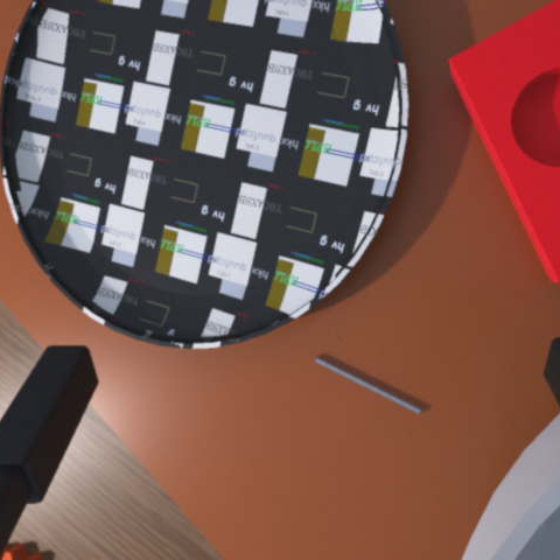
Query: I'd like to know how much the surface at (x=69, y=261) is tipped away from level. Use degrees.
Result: 25 deg
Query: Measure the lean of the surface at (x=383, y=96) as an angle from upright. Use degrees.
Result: 68 deg
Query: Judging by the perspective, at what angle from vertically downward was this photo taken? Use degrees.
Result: 20 deg
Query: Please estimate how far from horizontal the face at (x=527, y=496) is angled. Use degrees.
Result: 89 deg
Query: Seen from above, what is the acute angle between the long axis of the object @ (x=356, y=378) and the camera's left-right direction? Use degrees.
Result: 23 deg
